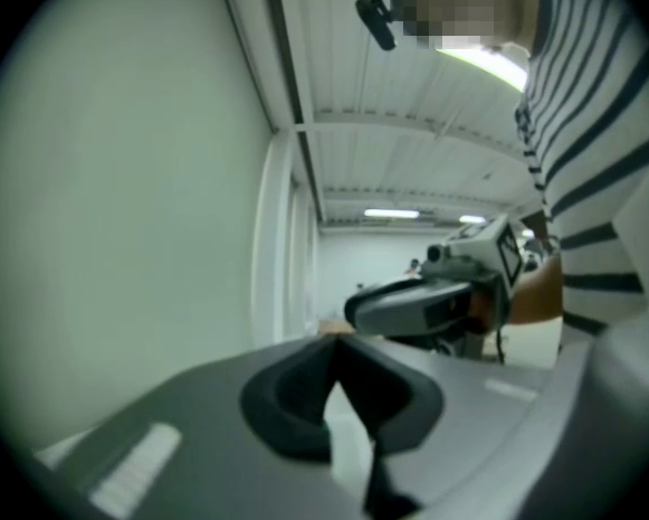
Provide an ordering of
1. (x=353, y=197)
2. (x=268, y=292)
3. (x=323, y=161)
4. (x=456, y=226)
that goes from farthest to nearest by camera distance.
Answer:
(x=456, y=226) > (x=353, y=197) > (x=323, y=161) > (x=268, y=292)

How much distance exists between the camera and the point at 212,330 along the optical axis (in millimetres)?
679

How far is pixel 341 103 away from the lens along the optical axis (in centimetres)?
124.9

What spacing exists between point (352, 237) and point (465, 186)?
2.59 metres

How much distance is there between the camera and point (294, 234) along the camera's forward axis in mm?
2155

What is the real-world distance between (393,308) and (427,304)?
2.4 cm

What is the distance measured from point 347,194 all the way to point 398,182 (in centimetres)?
88.6

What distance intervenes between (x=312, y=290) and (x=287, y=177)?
6.166ft

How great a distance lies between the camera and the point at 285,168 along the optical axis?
1268 millimetres

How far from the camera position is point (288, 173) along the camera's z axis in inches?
52.97

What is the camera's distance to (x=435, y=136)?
132.8 centimetres

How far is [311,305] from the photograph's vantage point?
102.34 inches

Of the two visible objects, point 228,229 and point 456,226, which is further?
point 456,226

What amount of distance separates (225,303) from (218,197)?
1.750ft

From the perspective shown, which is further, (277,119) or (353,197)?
(353,197)

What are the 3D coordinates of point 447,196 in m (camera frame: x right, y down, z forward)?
(2.409, -1.235, 2.692)

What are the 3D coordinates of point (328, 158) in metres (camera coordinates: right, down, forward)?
(0.049, -1.364, 2.028)

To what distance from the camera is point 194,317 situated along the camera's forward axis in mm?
580

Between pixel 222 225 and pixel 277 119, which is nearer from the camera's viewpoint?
pixel 222 225

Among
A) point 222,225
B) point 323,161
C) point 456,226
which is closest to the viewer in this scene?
point 222,225

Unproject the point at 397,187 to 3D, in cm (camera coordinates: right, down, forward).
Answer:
(126.5, -126.7, 262.6)

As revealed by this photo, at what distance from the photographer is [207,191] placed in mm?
638

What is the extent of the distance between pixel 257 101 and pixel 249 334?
1681 millimetres
